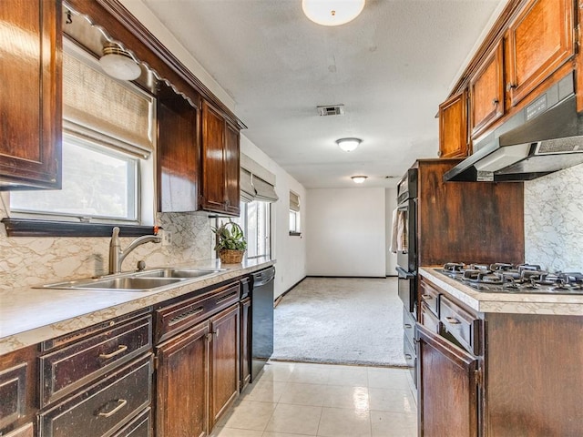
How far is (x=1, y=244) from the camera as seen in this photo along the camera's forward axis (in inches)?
53.6

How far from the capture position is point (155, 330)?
138 cm

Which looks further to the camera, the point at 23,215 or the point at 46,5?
the point at 23,215

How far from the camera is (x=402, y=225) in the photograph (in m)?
3.04

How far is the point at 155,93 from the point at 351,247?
7.28 meters

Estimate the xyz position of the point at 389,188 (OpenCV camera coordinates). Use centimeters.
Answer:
(257, -78, 903)

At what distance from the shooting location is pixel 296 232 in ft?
25.3

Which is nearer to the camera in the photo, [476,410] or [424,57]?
[476,410]

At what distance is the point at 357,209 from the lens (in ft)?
29.5

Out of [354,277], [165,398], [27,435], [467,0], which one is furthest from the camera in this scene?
[354,277]

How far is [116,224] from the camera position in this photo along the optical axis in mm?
2059

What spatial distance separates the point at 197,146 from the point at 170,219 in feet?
1.97

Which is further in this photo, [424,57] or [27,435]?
[424,57]

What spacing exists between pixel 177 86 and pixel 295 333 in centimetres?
291

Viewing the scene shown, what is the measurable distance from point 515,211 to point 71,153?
8.88 ft

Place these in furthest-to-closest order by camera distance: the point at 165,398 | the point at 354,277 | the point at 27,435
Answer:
the point at 354,277
the point at 165,398
the point at 27,435

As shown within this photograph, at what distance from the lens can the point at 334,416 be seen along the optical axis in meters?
2.21

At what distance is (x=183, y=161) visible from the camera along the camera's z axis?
239cm

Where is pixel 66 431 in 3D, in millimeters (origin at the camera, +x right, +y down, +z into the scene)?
(-627, 591, 957)

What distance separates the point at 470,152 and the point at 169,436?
2.37 metres

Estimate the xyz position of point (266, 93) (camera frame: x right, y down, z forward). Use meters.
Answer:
(-0.22, -1.08, 2.97)

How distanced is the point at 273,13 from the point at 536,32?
1.26 meters

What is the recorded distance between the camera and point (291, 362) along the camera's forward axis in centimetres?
309
